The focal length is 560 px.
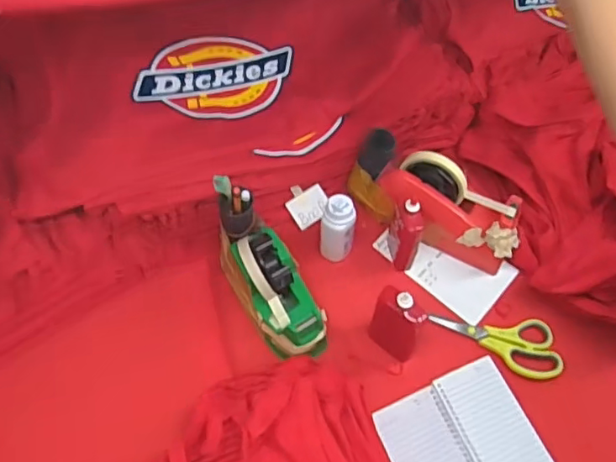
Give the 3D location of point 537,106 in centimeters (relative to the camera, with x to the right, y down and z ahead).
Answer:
(34.3, -18.6, 80.1)

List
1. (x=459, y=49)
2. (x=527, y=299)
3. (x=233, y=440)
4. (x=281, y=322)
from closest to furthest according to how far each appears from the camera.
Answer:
(x=233, y=440), (x=281, y=322), (x=527, y=299), (x=459, y=49)

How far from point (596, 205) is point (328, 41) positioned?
1.432 ft

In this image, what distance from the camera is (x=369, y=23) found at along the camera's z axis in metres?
0.755

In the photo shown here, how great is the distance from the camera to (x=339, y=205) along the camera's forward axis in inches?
26.42

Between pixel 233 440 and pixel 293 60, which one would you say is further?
pixel 293 60

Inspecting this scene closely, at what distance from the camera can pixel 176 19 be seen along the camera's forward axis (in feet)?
2.680

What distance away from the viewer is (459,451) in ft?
2.045

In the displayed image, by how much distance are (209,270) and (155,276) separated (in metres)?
0.065

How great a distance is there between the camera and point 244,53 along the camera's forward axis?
0.793 metres

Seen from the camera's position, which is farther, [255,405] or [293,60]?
[293,60]

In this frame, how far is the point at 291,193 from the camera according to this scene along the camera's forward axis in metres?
0.772

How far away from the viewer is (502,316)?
70.8 cm

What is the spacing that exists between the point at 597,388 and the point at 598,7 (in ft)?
1.545

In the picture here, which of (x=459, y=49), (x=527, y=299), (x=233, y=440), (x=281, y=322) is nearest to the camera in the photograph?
(x=233, y=440)

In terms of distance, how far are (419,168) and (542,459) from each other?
0.354 metres

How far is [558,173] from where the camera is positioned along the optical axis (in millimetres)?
759

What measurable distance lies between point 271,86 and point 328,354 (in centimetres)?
37.0

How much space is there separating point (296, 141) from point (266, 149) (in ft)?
0.135

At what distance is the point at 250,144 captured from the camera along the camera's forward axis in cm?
72.9

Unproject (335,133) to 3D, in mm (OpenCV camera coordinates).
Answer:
(39, -136, 767)

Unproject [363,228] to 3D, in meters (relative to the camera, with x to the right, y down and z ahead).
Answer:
(0.078, -0.007, 0.776)

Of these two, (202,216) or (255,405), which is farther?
(202,216)
